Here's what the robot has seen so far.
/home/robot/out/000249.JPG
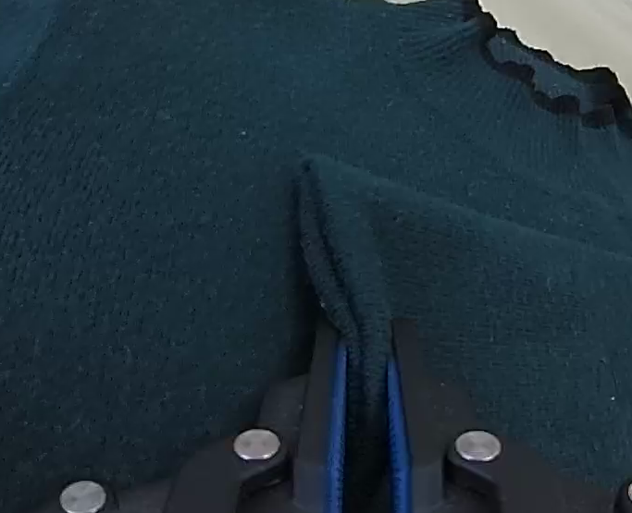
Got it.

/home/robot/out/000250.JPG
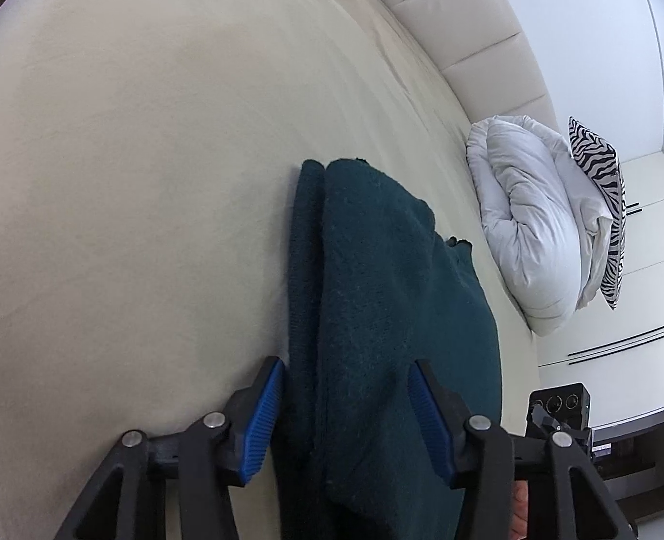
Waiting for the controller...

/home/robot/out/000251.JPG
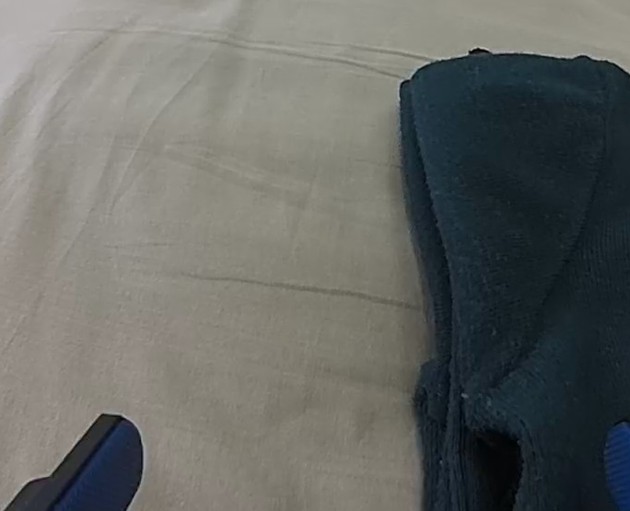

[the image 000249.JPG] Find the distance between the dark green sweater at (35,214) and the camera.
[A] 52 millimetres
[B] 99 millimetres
B
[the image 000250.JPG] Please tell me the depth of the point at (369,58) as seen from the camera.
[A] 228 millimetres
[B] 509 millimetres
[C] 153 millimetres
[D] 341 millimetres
D
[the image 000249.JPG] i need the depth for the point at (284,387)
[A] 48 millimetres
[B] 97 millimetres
B
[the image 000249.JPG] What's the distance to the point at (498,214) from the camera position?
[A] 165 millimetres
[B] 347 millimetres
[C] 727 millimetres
A
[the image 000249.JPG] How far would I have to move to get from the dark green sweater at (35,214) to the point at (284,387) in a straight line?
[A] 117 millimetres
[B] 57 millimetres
B
